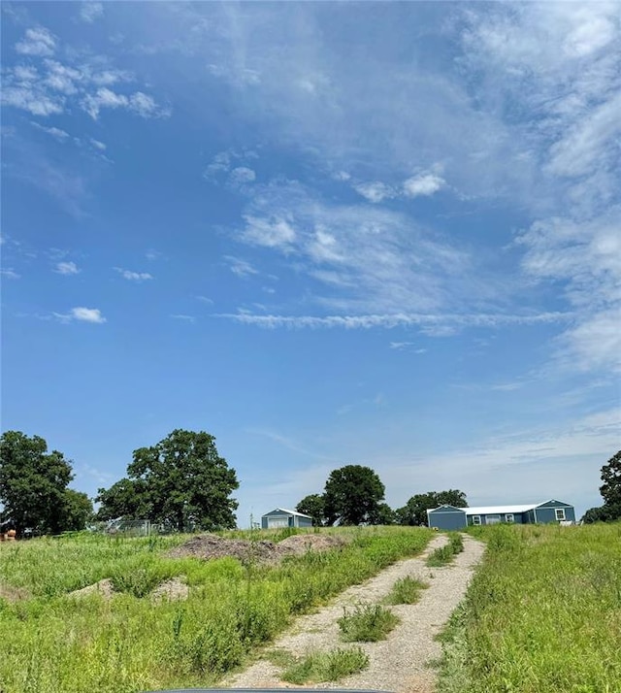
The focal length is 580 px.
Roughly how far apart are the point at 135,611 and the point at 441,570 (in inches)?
439

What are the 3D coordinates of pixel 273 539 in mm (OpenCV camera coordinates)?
(-1839, 9484, 28438)

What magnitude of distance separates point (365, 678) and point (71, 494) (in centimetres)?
6571

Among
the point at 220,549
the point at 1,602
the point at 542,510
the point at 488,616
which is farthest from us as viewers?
the point at 542,510

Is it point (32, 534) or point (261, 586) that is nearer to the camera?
point (261, 586)

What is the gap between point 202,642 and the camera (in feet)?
26.2

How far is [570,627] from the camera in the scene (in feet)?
25.0

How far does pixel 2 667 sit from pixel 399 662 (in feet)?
16.8

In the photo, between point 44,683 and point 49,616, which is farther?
point 49,616

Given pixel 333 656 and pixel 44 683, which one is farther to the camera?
pixel 333 656

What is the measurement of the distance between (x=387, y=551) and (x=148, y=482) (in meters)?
45.0

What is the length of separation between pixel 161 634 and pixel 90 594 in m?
4.89

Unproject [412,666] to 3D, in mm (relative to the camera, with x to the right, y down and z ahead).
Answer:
(1396, 4360, 7875)

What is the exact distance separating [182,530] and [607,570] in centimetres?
5173

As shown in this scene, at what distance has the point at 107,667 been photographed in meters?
6.62

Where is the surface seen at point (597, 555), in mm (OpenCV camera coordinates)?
(8324, 6070, 16766)

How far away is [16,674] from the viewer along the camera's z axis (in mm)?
6641

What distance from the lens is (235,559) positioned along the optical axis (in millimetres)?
18219

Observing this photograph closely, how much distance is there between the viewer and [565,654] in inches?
256

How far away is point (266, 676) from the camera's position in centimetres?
762

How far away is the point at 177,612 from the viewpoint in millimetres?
9633

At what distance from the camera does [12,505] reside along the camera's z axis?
201ft

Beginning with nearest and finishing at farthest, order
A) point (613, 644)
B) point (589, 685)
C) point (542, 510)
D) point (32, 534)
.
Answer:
point (589, 685), point (613, 644), point (32, 534), point (542, 510)
